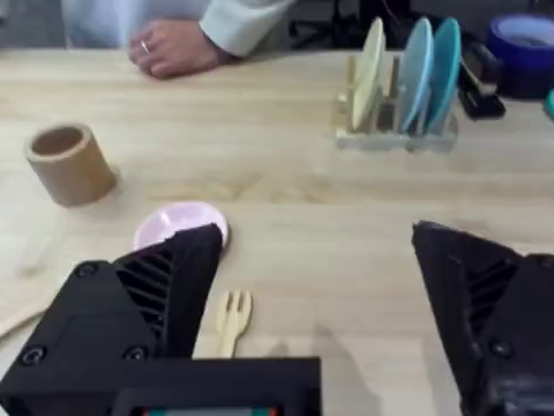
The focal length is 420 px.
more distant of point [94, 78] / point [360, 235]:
point [94, 78]
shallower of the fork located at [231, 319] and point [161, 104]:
fork located at [231, 319]
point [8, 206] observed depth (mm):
433
